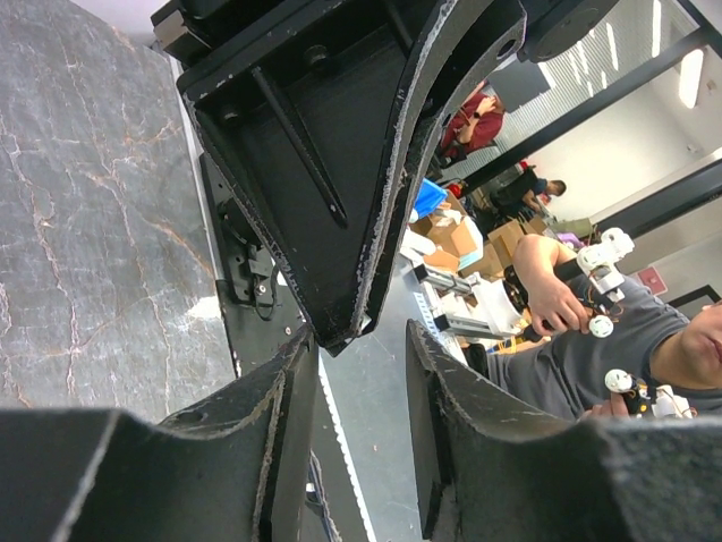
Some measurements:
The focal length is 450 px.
Which is closer to the camera if you compare pixel 395,24 and pixel 653,198?
pixel 395,24
depth of pixel 279,33
I need it in mm.
~113 millimeters
How far is pixel 361,312 from me, looking through this camera? I need it in mm.
~133 millimeters
Ranking pixel 571,465 and pixel 500,426 by distance from the camera, which comes out farther?
pixel 500,426
I want to know how far pixel 667,22 is from the camera. I need it in mm.
~3167 millimeters
Estimate, in the real 3D scene, the distance from pixel 653,198 to pixel 279,33. I need it in mm.
~3751 millimeters
Distance from pixel 571,465 to pixel 667,22? I need it in mm.
~4239 millimeters
